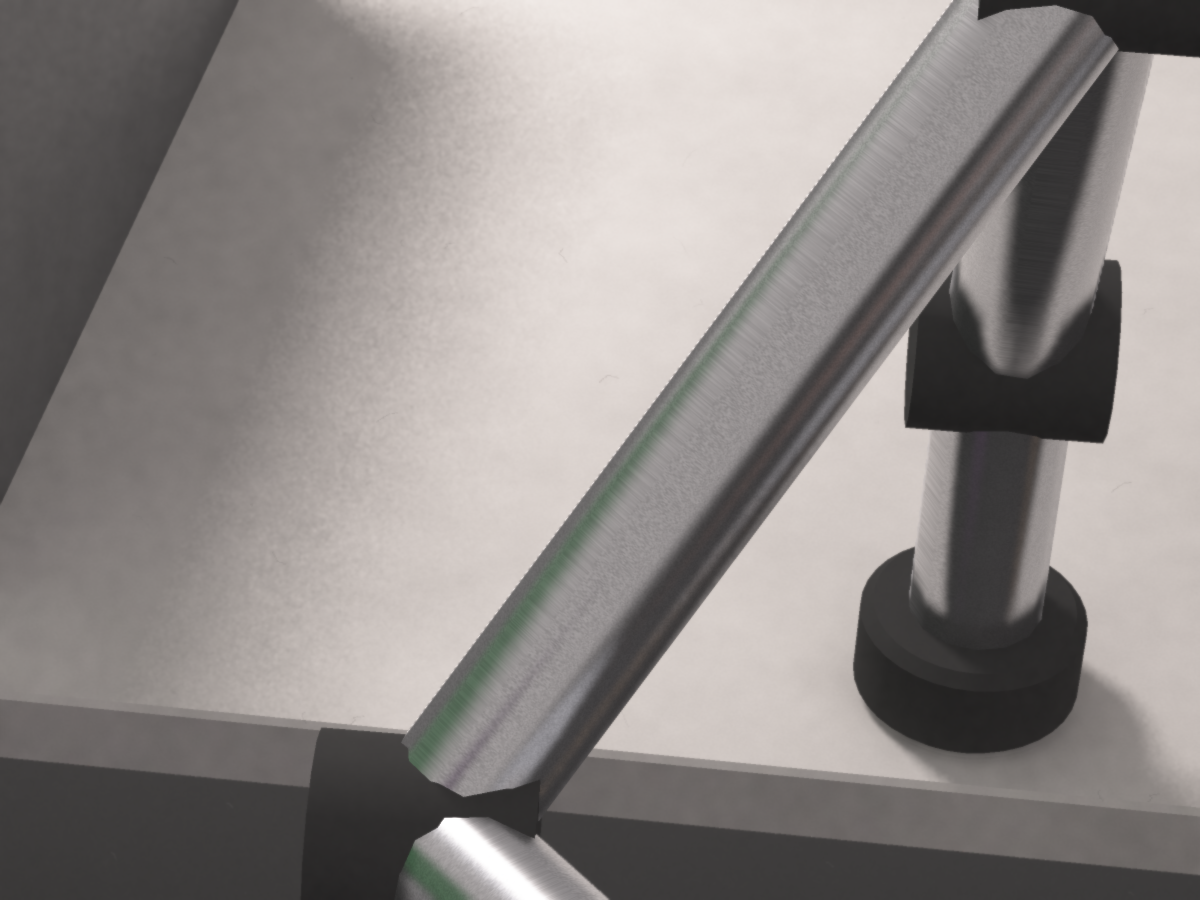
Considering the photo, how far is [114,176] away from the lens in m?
1.58

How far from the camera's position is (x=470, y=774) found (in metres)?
1.17

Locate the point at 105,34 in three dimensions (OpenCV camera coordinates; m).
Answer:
(-0.173, -0.145, 1.531)

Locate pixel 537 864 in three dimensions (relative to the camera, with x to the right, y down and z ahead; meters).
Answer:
(-0.016, 0.109, 1.151)

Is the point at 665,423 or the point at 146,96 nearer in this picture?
the point at 665,423

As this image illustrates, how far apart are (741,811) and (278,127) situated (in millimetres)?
384

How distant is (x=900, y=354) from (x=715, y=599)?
154 mm

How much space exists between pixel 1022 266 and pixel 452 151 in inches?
17.12

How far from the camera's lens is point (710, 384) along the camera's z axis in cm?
116.1

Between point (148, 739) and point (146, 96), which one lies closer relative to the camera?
point (148, 739)

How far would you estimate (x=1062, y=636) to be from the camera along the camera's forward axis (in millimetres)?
1415

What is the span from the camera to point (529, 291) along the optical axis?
5.247 ft

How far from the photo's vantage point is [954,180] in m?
1.15

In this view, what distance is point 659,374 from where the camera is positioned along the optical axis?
156.6 cm

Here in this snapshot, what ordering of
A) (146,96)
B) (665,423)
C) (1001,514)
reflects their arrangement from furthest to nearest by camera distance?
(146,96) > (1001,514) > (665,423)

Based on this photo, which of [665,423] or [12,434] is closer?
[665,423]

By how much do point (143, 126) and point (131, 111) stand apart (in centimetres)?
2.3

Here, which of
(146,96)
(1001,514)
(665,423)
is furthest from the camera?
(146,96)

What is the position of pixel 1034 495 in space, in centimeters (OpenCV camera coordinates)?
(13.6, 1.4, 137.1)

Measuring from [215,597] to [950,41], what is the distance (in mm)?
411

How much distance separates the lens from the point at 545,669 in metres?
1.17

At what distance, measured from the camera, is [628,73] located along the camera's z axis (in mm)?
1710

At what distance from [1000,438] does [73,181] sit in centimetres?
36.1
